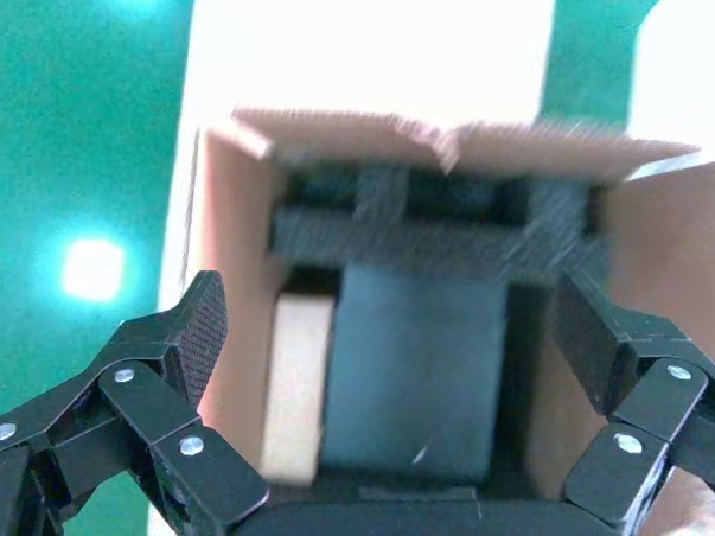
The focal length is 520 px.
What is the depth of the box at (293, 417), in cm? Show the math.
True size ≈ 17.4 cm
Opposite edges: (286, 483), (306, 295)
Apparent size = sqrt((306 - 286)^2 + (483 - 295)^2) = 189 px
Distance from the camera = focal length * true size / apparent size = 520 * 17.4 / 189 = 47.9 cm
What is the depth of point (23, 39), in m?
0.503
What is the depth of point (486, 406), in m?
0.463
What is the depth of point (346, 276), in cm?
47.1
